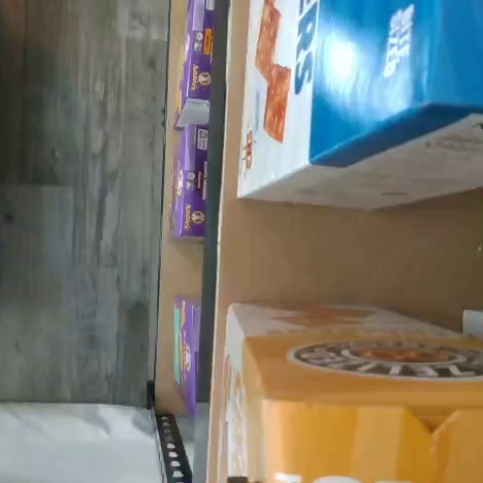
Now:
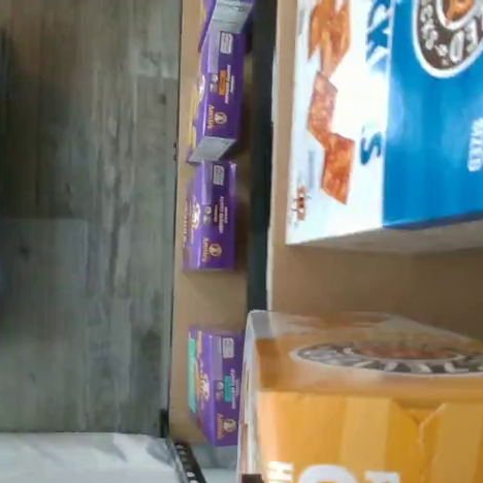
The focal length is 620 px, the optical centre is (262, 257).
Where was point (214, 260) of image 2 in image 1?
[196, 227]
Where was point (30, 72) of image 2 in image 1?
[14, 32]
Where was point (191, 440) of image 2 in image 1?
[175, 411]
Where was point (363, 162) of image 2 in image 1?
[297, 91]
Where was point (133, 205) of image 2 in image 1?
[121, 172]
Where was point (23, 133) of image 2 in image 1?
[7, 96]
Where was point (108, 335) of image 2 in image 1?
[95, 305]
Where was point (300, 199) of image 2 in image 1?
[248, 146]
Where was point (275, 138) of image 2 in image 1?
[227, 81]
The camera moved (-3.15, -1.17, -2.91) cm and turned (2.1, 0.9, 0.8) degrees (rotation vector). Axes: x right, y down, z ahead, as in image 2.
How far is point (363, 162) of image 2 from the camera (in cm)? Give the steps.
In image 1: (297, 91)
Lens distortion: small
With the camera's turn undone = (297, 91) rotated by (-2.1, -0.9, -0.8) degrees = (285, 115)
Shift in x = 285 - 363 = -78 px
Pixels from centre = 285 - 262 = 23 px
Depth = (focal length * move right - pixels from centre * move ahead) / shift = (620 * (-3.15) - 23 * (-2.91)) / (-78) = (-1953 - (-66.93)) / (-78) = -1886.07 / (-78) = 24.2 cm
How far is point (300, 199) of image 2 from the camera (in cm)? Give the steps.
In image 1: (248, 146)
Lens distortion: small
With the camera's turn undone = (248, 146) rotated by (-2.1, -0.9, -0.8) degrees = (237, 170)
Shift in x = 237 - 300 = -63 px
Pixels from centre = 237 - 262 = -25 px
Depth = (focal length * move right - pixels from centre * move ahead) / shift = (620 * (-3.15) - (-25) * (-2.91)) / (-63) = (-1953 - 72.75) / (-63) = -2025.75 / (-63) = 32.2 cm
